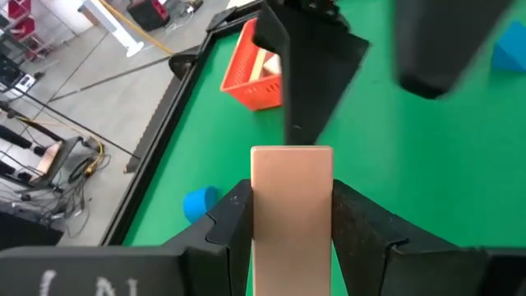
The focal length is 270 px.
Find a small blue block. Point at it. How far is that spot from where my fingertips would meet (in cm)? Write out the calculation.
Where the fingertips would meet: at (289, 196), depth ~ 11.0 cm
Small blue block: at (201, 198), depth ~ 28.8 cm
Forward = object depth - fingertip depth = 28.8 - 11.0 = 17.8 cm
Right of the fingertips ~ -7.9 cm
Down from the fingertips ~ 3.4 cm
Distance = sqrt(forward**2 + right**2 + down**2) = sqrt(17.8**2 + (-7.9)**2 + 3.4**2) = 19.8 cm
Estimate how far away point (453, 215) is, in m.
0.192
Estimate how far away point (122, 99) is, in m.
2.806
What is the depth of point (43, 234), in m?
1.801
